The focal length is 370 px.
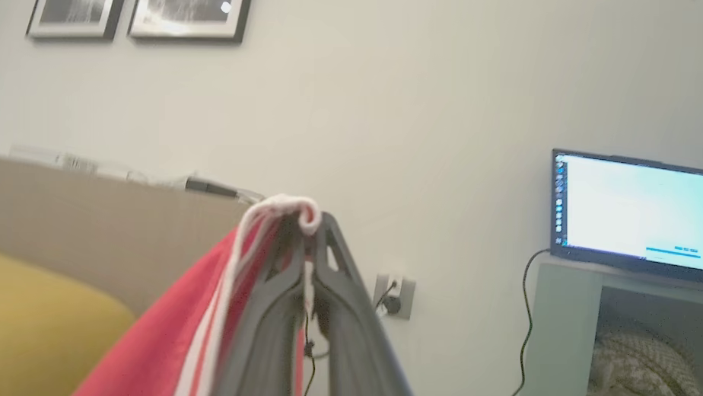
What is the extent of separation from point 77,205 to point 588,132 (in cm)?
114.5

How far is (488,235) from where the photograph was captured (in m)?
0.86

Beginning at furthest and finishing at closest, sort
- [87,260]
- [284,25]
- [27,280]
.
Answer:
[284,25]
[87,260]
[27,280]

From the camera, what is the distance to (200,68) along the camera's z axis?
1.05m

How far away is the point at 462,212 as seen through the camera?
87.5 cm

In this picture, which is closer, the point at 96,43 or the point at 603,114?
the point at 603,114

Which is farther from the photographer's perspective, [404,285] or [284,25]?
[284,25]

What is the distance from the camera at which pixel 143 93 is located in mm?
1082

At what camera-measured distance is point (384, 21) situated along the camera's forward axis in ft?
3.18

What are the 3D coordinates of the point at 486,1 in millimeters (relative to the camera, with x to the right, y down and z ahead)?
(326, -479, 930)

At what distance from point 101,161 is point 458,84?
106.0 centimetres

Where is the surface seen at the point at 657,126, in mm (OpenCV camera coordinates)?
(638, -151, 832)

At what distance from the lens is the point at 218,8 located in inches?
40.72

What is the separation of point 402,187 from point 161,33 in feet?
2.84

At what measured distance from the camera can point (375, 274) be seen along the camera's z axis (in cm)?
89.1

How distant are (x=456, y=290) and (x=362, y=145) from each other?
15.75 inches

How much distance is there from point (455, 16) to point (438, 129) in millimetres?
290

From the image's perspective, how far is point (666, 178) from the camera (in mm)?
771

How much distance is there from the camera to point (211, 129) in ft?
3.35

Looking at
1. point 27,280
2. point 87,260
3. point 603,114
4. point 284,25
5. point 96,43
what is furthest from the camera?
point 96,43

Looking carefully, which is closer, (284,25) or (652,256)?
(652,256)

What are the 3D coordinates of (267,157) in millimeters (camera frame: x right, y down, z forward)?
(-225, -109, 976)

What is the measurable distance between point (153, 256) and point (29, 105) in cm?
98.7
